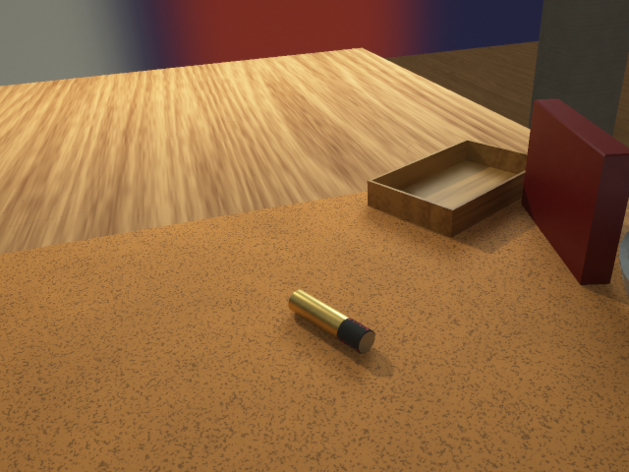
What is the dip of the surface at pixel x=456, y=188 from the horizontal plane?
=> About 0 degrees
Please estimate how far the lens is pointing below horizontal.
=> About 28 degrees
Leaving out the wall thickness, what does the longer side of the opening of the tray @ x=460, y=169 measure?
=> About 98 millimeters
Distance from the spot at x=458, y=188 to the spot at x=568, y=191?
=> About 99 millimeters
